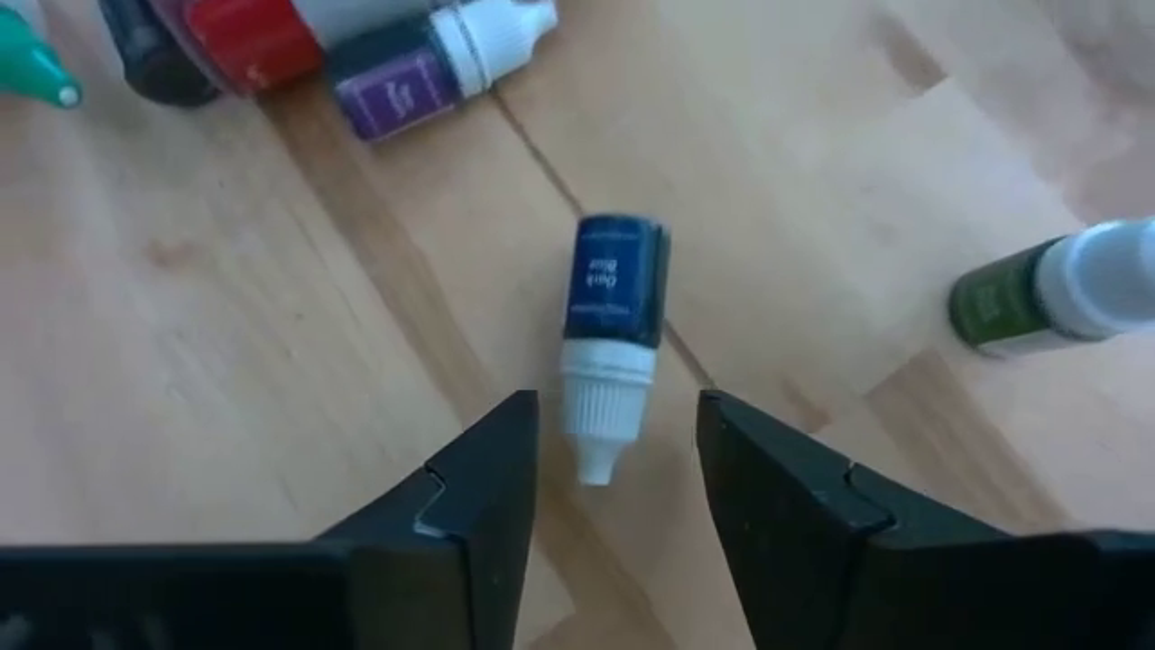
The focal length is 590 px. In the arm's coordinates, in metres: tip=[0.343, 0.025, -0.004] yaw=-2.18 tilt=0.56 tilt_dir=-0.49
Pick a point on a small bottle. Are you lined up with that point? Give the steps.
Small bottle: pixel (1065, 295)
Where the gripper would land: (631, 423)
Gap right in the image ~ 0.070 m
Gap up in the image ~ 0.019 m
Image right, in the arm's axes = (cos(yaw), sin(yaw)) = (cos(-2.18), sin(-2.18)) = (-0.572, -0.820)
Image up, in the arm's axes = (-sin(yaw), cos(yaw)) = (0.820, -0.572)
Move = gap right * image right + gap up * image up = 0.070 * (-0.572, -0.820) + 0.019 * (0.820, -0.572) = (-0.024, -0.068) m
Goal = tip + move = (0.343, 0.025) + (-0.024, -0.068) = (0.319, -0.043) m
Distance to move = sqrt((-0.024)**2 + (-0.068)**2) = 0.072 m
Lined up (within 0.02 m)? 0.072 >= 0.02, so no
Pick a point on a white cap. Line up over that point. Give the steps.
White cap: pixel (607, 367)
Where the gripper would land: (631, 423)
Gap right in the image ~ -0.004 m
Gap up in the image ~ 0.009 m
Image right, in the arm's axes = (cos(yaw), sin(yaw)) = (cos(-2.18), sin(-2.18)) = (-0.572, -0.820)
Image up, in the arm's axes = (-sin(yaw), cos(yaw)) = (0.820, -0.572)
Move = gap right * image right + gap up * image up = -0.004 * (-0.572, -0.820) + 0.009 * (0.820, -0.572) = (0.010, -0.002) m
Goal = tip + move = (0.343, 0.025) + (0.010, -0.002) = (0.353, 0.023) m
Distance to move = sqrt(0.010**2 + (-0.002)**2) = 0.010 m
Already lined up (within 0.02 m)? 0.010 < 0.02, so yes
